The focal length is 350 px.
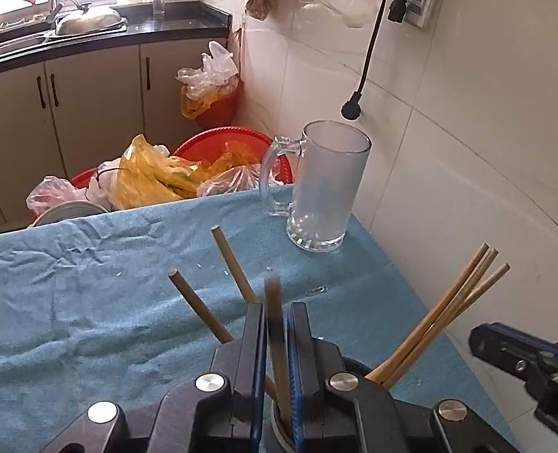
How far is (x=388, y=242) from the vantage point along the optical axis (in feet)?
2.066

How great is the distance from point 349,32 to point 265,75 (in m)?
0.428

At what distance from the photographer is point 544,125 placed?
307mm

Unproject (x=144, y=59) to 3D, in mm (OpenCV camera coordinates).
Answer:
(-496, -613, 1112)

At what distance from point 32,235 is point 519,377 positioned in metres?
0.534

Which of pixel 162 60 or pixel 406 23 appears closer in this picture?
pixel 406 23

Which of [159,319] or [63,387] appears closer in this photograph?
[63,387]

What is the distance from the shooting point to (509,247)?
1.276 ft

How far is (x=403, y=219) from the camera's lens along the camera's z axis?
58.1 centimetres

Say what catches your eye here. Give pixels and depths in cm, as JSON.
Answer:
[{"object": "blue cloth", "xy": [25, 299], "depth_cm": 32.4}]

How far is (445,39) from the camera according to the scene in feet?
1.319

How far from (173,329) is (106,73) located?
1129mm

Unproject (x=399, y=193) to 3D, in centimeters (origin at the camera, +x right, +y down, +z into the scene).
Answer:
(20.9, -5.7, 57.8)

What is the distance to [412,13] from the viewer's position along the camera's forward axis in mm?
428

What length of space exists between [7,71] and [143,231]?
1072mm

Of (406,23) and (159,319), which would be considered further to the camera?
(406,23)

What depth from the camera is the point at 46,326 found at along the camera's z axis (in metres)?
0.308

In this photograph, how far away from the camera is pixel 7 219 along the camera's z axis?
1234 mm
